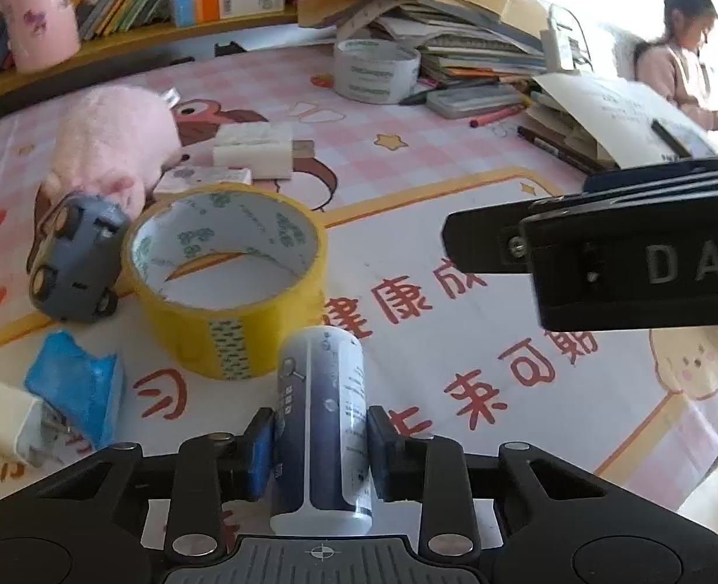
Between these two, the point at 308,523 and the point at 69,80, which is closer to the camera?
the point at 308,523

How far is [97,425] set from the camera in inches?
5.37

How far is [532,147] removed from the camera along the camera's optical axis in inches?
13.75

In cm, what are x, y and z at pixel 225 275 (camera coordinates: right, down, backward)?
(-6.7, -0.9, -21.2)

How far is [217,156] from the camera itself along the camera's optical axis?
0.818ft

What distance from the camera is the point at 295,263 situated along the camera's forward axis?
0.21 meters

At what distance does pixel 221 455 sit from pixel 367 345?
109mm

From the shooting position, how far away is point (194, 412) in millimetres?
161

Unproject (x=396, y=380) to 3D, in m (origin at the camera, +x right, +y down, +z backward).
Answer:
(0.016, 0.037, -0.182)

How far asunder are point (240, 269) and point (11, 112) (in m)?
0.46

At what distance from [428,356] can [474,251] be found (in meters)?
0.09

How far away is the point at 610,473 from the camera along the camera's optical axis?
0.16 meters

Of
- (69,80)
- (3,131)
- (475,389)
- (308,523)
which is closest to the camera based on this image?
(308,523)

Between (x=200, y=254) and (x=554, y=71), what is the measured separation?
0.41 m

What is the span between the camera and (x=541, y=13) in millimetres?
398

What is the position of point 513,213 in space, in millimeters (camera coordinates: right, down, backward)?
(39, -20, -104)

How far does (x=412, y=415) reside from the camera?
171mm

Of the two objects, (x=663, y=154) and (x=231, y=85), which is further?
(x=231, y=85)

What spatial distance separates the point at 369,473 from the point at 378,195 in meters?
0.19

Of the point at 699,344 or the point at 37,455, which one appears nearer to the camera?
the point at 37,455

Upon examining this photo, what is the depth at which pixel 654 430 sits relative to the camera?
175 millimetres

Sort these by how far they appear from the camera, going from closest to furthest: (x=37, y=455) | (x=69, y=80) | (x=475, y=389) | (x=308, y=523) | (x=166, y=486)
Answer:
(x=166, y=486) → (x=308, y=523) → (x=37, y=455) → (x=475, y=389) → (x=69, y=80)

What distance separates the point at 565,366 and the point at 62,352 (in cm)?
22.6
